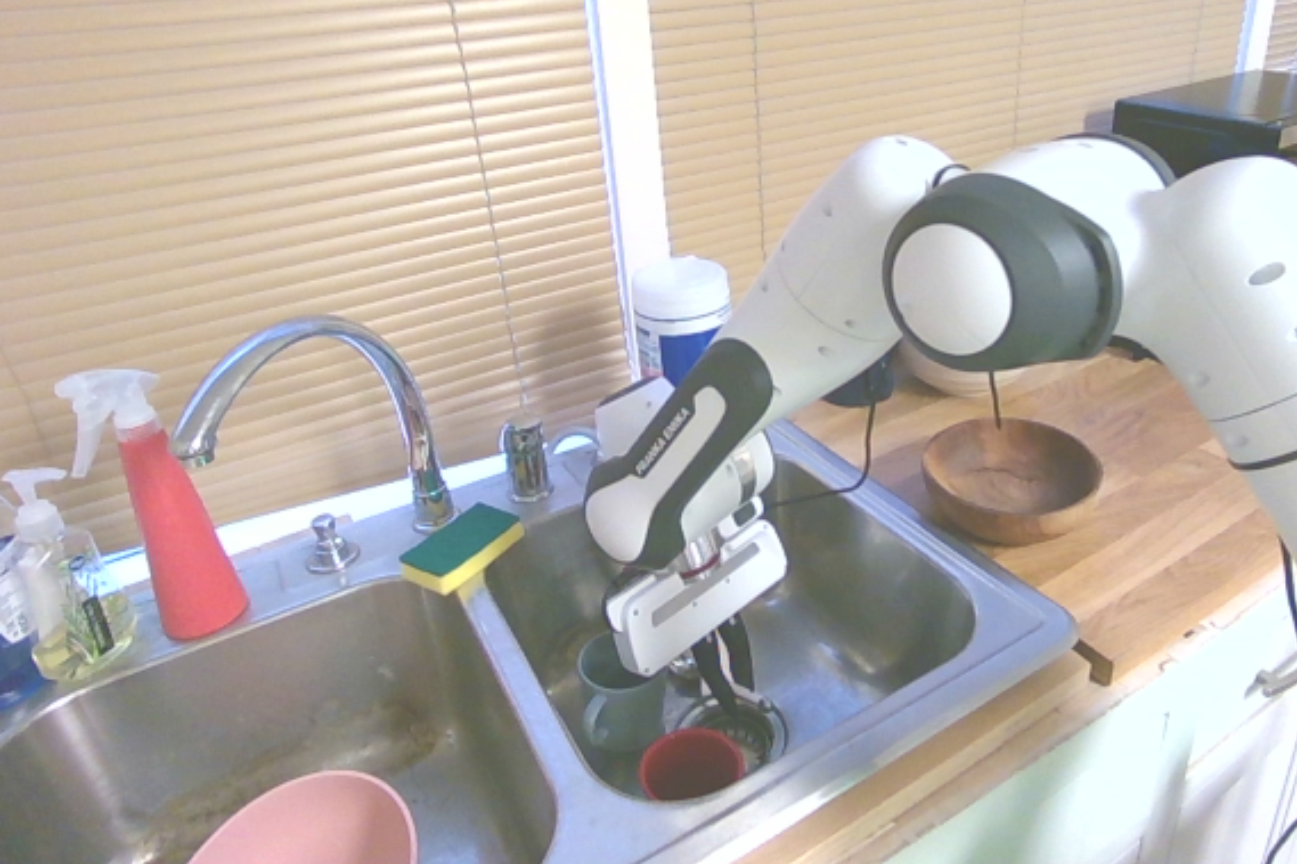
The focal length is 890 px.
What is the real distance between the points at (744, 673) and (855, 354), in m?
0.451
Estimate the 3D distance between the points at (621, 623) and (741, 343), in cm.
35.3
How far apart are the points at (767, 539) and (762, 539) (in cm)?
0.5
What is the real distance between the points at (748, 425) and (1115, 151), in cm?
29.4
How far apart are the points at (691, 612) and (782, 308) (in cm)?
39.4
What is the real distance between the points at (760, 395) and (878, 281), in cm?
11.7
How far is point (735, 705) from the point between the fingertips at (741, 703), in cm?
1.6
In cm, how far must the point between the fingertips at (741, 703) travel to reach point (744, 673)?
3.5
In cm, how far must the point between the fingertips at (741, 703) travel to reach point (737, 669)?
4.1
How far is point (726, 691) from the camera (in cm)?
89.8
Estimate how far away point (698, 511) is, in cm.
72.8
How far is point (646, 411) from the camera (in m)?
0.821
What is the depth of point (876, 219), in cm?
54.6
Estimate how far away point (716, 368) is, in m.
0.624
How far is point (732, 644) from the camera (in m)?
0.899
